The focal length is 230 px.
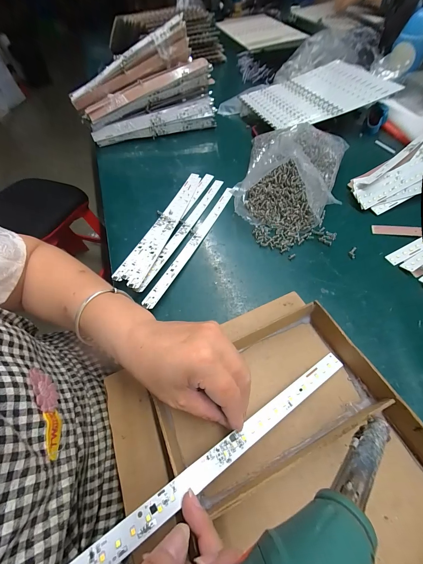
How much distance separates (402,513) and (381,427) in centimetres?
9.8

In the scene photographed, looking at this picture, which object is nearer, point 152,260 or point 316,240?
point 152,260

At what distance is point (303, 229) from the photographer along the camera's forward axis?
1.229 ft

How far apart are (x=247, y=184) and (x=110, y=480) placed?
408mm

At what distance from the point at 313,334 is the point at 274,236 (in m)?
0.164

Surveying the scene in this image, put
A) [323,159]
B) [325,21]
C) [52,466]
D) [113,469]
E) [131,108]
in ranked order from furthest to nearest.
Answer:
1. [325,21]
2. [131,108]
3. [323,159]
4. [113,469]
5. [52,466]

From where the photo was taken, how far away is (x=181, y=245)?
0.370 metres

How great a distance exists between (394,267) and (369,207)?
0.396ft

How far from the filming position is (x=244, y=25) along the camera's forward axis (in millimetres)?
1198

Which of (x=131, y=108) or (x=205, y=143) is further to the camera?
(x=205, y=143)

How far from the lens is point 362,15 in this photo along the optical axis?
1.116m

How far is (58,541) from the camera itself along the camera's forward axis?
159 millimetres

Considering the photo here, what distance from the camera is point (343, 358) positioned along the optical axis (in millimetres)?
256

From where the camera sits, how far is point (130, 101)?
1.723 feet

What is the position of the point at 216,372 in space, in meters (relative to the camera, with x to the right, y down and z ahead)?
(0.003, 0.067, 0.172)

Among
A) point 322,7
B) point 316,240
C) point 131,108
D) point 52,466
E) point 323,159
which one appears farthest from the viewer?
point 322,7

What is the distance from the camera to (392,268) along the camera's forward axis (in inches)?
13.09

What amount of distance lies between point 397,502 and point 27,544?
0.908ft

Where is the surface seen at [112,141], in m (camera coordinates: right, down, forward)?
(-0.239, -0.342, 0.564)

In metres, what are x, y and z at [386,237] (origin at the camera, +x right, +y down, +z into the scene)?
(0.273, -0.070, 0.363)

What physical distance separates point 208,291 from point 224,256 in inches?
2.66

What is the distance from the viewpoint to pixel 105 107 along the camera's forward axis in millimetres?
522

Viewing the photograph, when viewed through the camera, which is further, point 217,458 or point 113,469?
point 113,469
